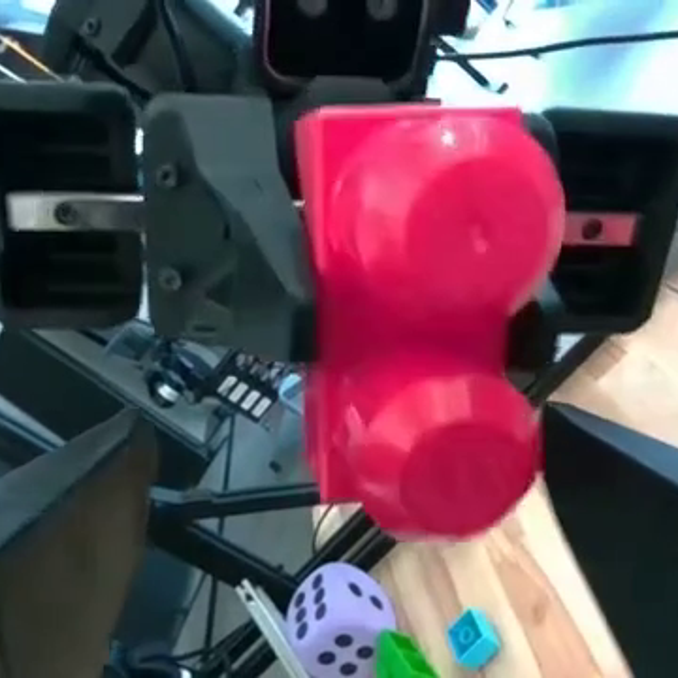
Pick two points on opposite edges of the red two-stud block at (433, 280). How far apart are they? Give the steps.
True size ≈ 5.7 cm
Endpoints: (427, 105), (442, 535)
Apparent size = √((442 - 427)² + (535 - 105)²) = 430 px
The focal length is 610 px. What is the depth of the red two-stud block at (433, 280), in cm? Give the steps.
Depth = focal length × true size / apparent size = 610 × 5.7 / 430 = 8.1 cm
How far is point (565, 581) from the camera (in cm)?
46.7
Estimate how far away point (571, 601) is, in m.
0.455
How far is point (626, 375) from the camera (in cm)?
53.8
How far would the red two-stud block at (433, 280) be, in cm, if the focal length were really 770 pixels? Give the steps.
Depth = focal length × true size / apparent size = 770 × 5.7 / 430 = 10.2 cm
